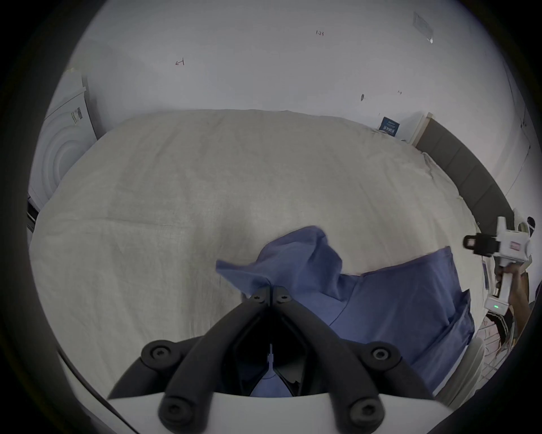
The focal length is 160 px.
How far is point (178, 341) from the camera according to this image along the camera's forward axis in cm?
13.4

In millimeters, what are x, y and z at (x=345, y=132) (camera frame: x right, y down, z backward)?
(329, -377, -595)

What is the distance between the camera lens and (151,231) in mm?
211

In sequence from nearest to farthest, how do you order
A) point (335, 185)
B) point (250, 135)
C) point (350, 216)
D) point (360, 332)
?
point (360, 332) → point (350, 216) → point (335, 185) → point (250, 135)

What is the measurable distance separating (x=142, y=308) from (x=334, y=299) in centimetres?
25.8

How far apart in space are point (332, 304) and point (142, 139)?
67.3cm

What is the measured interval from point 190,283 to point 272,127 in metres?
0.522

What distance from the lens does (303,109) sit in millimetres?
724

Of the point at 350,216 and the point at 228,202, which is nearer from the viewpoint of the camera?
the point at 228,202

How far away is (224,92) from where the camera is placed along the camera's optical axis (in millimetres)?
612

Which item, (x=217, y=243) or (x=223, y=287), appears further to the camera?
(x=217, y=243)

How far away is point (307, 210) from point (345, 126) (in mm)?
652

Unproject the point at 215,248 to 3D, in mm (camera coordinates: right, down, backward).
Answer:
(-80, 44, -216)

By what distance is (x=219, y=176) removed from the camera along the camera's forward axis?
0.304 metres

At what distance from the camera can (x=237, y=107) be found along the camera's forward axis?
27.00 inches

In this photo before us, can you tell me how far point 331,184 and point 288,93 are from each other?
638 millimetres

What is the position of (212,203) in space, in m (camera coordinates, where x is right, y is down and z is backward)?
(-0.100, -0.024, -0.261)

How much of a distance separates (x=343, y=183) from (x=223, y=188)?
267mm

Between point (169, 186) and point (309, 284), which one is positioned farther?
point (169, 186)

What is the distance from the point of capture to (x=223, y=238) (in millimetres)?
226

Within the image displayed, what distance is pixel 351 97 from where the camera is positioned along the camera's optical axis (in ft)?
2.178

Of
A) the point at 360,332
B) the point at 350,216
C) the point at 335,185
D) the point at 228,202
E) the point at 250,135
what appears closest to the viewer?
the point at 360,332

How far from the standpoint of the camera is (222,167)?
0.324 metres
